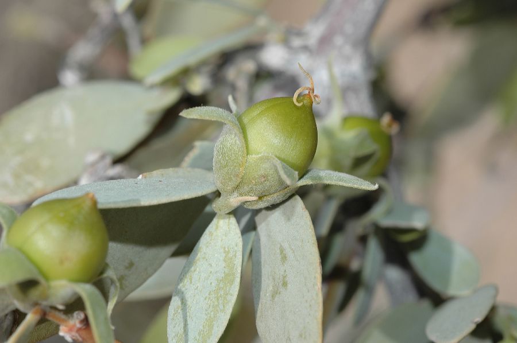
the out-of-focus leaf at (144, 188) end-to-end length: 1 inch
